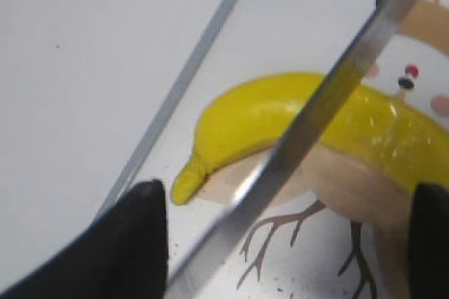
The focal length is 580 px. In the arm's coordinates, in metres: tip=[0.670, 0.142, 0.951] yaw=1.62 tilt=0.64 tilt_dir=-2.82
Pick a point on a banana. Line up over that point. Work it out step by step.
Banana: at (377, 131)
Where the gripper would land: (348, 228)
Gap right in the picture: about 0.016 m
Gap up in the picture: about 0.044 m
Picture right, in the arm's axes = (cos(yaw), sin(yaw)) = (cos(1.62), sin(1.62)) = (-0.049, 0.999)
Picture up, in the arm's axes = (-sin(yaw), cos(yaw)) = (-0.999, -0.049)
Move = gap right * picture right + gap up * picture up = 0.016 * (-0.049, 0.999) + 0.044 * (-0.999, -0.049) = (-0.045, 0.014) m
New position = tip + move = (0.670, 0.142) + (-0.045, 0.014) = (0.625, 0.156) m
Distance to move = sqrt((-0.045)^2 + 0.014^2) = 0.047 m
Already lined up (within 0.02 m)? 0.047 >= 0.02, so no
